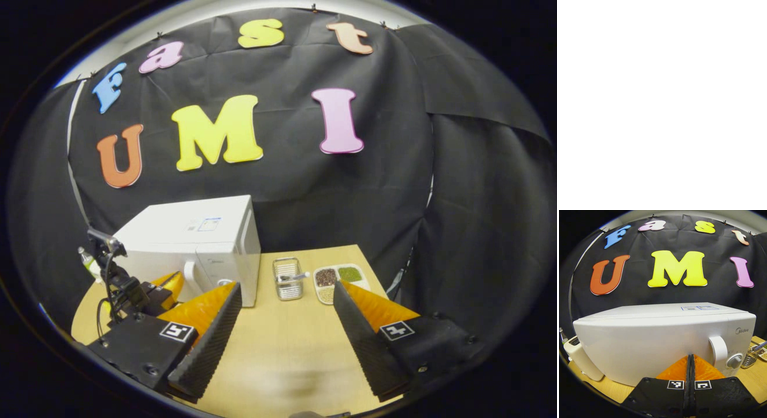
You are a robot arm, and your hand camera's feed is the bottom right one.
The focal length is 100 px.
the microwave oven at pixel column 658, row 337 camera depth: 124 mm
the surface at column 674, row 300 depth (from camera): 492 mm
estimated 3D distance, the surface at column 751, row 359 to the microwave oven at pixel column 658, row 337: 321 mm
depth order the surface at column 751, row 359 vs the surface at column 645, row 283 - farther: The surface at column 645, row 283
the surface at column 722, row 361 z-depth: 96 mm
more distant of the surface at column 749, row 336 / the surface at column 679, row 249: The surface at column 679, row 249
